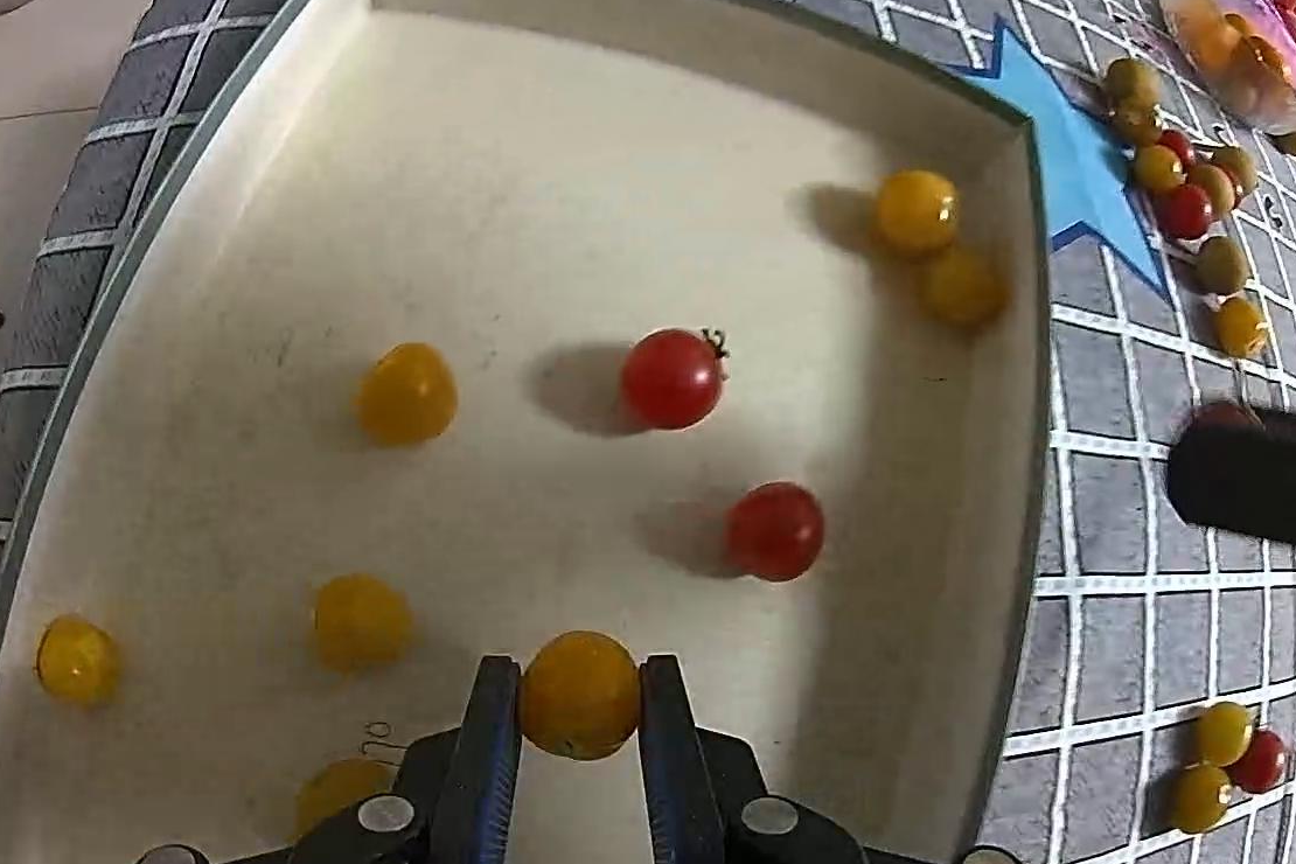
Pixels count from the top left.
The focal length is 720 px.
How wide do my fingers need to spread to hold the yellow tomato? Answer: approximately 0.8 inches
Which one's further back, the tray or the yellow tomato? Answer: the tray
